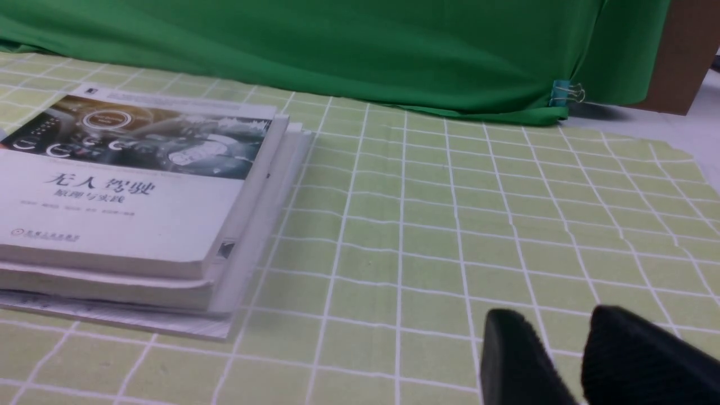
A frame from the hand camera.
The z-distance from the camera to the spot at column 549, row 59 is 592mm.
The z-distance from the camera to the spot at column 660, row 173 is 529mm.
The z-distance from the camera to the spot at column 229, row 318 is 305mm.
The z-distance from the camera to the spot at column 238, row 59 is 639mm.
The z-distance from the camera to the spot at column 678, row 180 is 520mm.
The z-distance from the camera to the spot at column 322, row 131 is 541mm.
